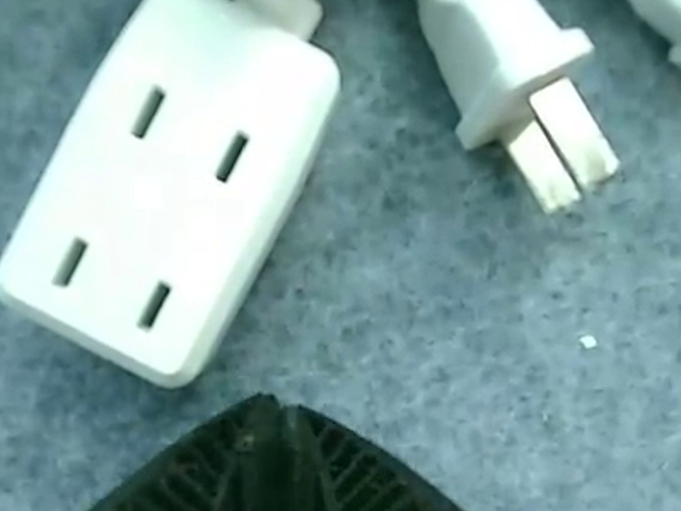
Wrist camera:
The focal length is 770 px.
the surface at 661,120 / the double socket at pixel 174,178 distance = 0.077 m
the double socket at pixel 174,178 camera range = 0.103 m
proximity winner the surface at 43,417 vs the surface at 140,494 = The surface at 140,494
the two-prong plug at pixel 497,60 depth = 0.105 m
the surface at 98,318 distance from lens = 0.102 m
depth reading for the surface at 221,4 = 0.104 m
